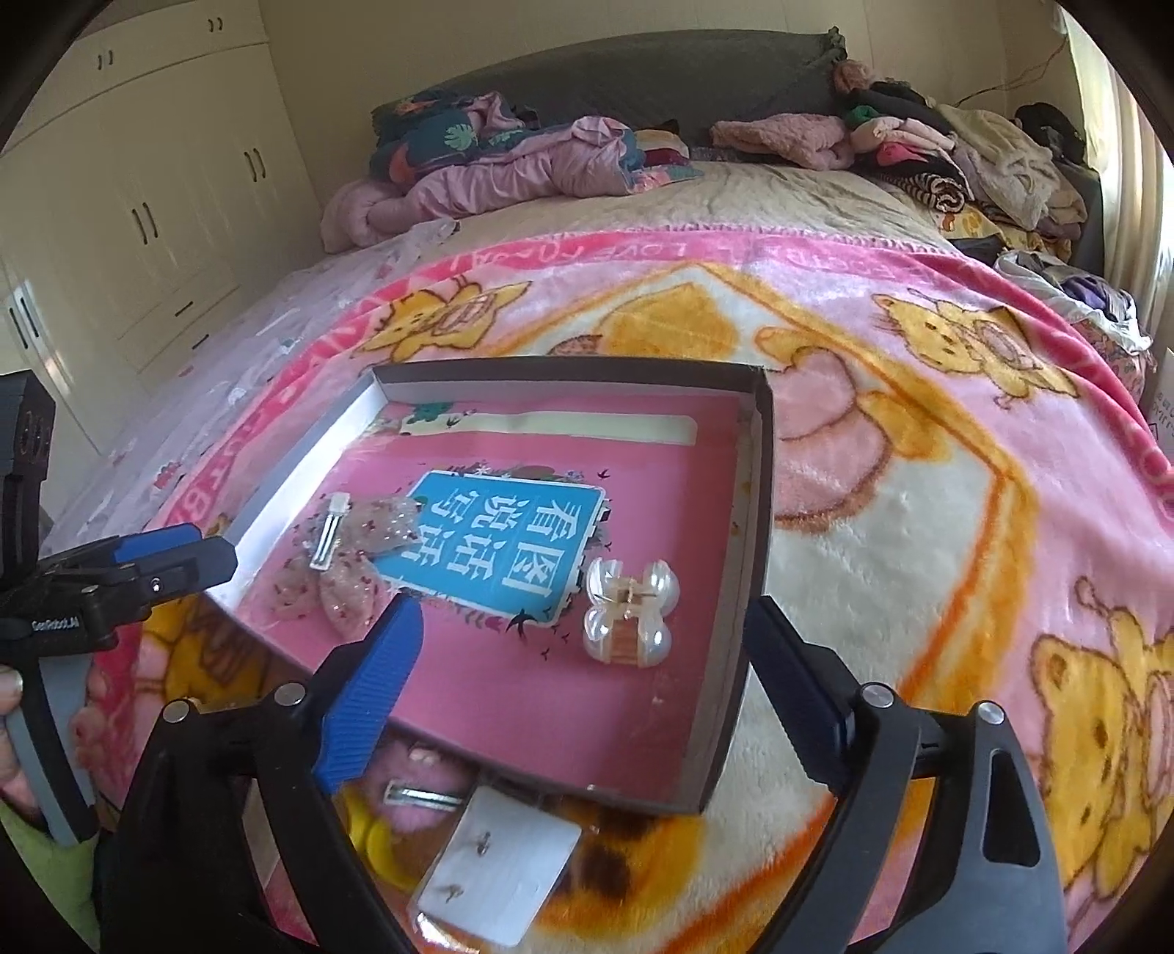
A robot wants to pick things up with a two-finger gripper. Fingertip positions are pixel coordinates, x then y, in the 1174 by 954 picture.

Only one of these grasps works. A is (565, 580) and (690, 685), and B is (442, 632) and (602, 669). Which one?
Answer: A

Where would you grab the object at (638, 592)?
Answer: [[566, 612], [701, 630]]

